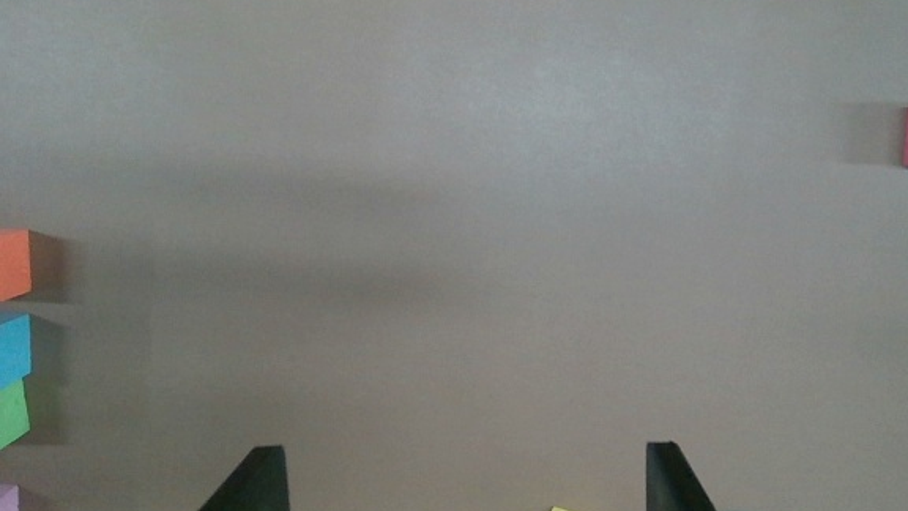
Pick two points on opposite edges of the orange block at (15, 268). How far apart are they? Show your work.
True size ≈ 6.0 cm
Opposite edges: (15, 231), (15, 297)
Apparent size = 297 − 231 = 66 px
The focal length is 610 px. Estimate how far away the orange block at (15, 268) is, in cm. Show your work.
Distance from the camera = focal length × true size ÷ apparent size = 610 × 6.0 ÷ 66 = 55.5 cm
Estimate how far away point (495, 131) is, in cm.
58.1
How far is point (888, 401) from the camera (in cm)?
65.3
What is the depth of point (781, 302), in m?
0.627
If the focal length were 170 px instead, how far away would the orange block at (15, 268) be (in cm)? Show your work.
Distance from the camera = focal length × true size ÷ apparent size = 170 × 6.0 ÷ 66 = 15.5 cm
